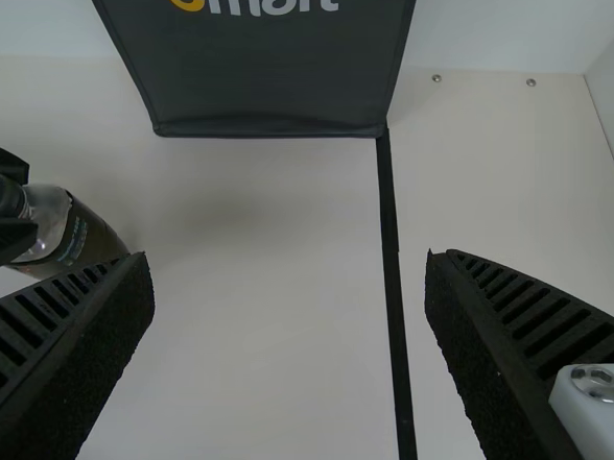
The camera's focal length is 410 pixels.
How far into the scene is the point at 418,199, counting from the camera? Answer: Approximately 49.7 cm.
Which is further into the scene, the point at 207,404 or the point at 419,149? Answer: the point at 419,149
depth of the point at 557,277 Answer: The depth is 45.7 cm.
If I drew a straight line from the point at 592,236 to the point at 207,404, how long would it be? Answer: About 47.8 cm apart.
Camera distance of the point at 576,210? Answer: It's about 49.7 cm away.
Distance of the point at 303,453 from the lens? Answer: Approximately 37.6 cm.
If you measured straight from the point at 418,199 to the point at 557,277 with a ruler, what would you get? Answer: About 18.1 cm apart.
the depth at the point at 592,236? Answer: 48.2 cm from the camera.
